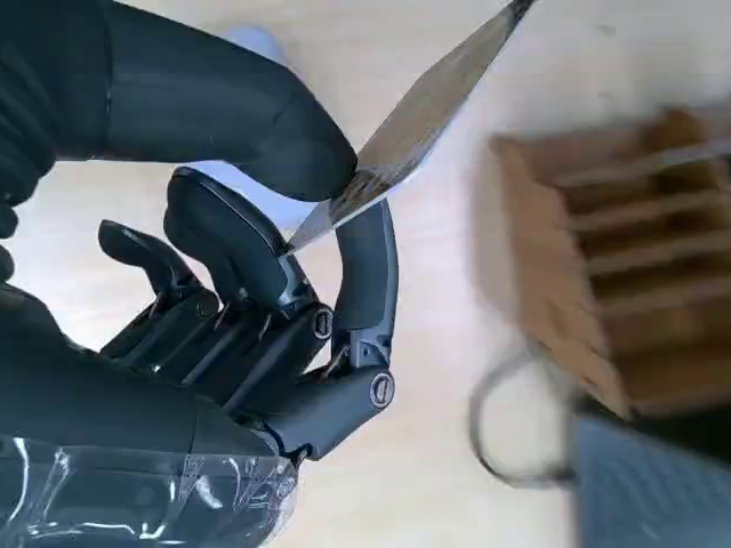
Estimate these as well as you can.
- Pick the farther one: the spot at pixel (570, 470) or the spot at pixel (361, 322).
- The spot at pixel (570, 470), it's more distant.
- What distance separates the spot at pixel (364, 64) from the camera in meters?
- Looks like 0.329 m.
- Estimate how far from the lens the spot at pixel (478, 392) is. Use meters.
- It's about 0.428 m away.
- From the camera's point of view, which is nearer: the spot at pixel (416, 209) or the spot at pixel (561, 409)?
- Pretty sure it's the spot at pixel (416, 209).
- What depth would a depth sensor at the camera report for the spot at pixel (481, 338) in meters?
- 0.411 m from the camera.
